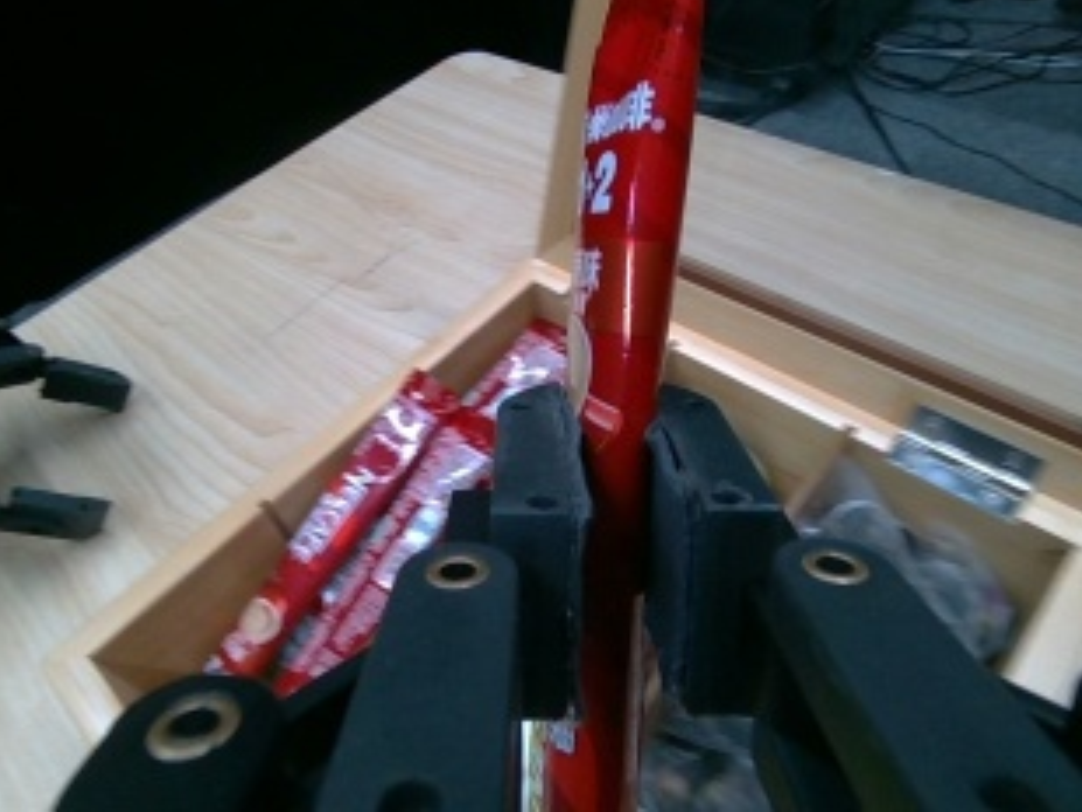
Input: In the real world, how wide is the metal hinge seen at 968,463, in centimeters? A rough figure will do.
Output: 2 cm
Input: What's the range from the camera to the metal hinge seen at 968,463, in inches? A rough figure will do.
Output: 9 in
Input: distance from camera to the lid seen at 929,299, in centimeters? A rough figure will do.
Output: 38 cm
